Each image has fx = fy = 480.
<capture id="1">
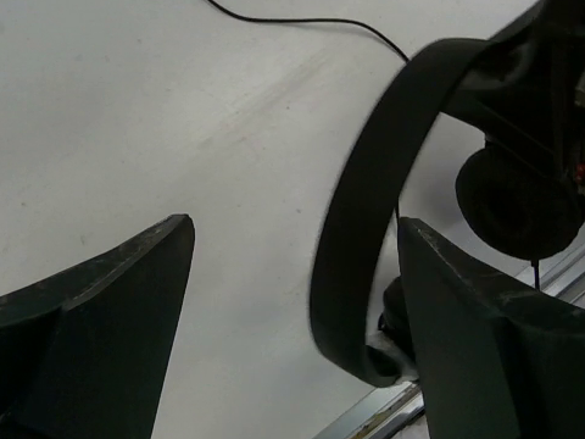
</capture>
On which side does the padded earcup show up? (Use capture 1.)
Right

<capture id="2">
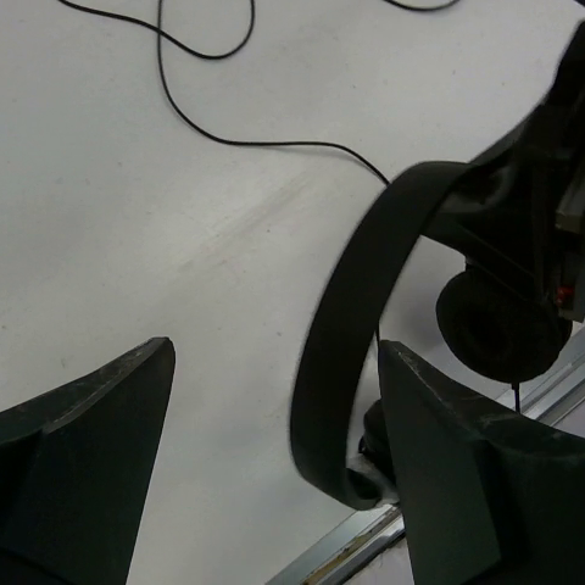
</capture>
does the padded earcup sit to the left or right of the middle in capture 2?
Right

